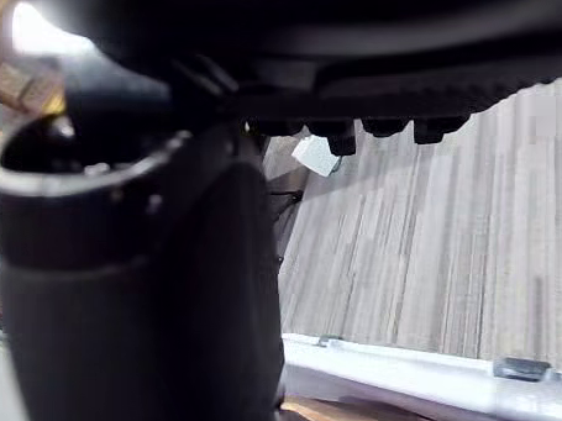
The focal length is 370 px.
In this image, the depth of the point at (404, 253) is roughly 100.9 cm.
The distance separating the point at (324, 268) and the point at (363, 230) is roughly 20.8 cm.
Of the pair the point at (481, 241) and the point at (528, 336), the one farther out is the point at (481, 241).
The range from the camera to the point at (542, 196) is 73.9 cm.
